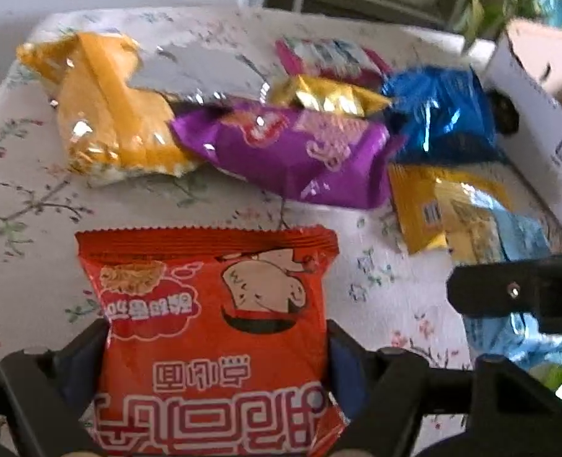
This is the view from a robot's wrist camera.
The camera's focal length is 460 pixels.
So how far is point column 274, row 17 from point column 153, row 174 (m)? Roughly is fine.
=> Approximately 0.26 meters.
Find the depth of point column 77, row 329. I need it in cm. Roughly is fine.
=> Somewhere near 18 centimeters.
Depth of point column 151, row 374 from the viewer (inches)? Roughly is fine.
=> 5 inches from the camera.
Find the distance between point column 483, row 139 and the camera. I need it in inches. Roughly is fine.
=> Its depth is about 11 inches.
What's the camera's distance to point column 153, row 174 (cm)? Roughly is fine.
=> It's about 24 centimeters away.
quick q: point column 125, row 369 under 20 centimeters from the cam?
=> Yes
